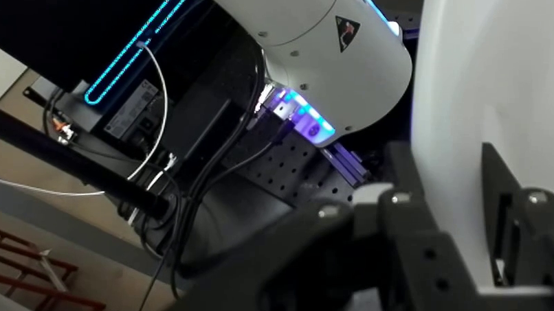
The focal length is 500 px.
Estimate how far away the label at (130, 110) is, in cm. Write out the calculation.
True span ≈ 10.0 cm
Edge pixels: (111, 135), (151, 84)
Span in pixels = √((151 - 111)² + (135 - 84)²) = 65 px
Depth = focal length × true span / span in pixels = 500 × 10.0 / 65 = 76.9 cm
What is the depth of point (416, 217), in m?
0.119
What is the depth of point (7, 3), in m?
0.636
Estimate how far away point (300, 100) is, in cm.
58.1
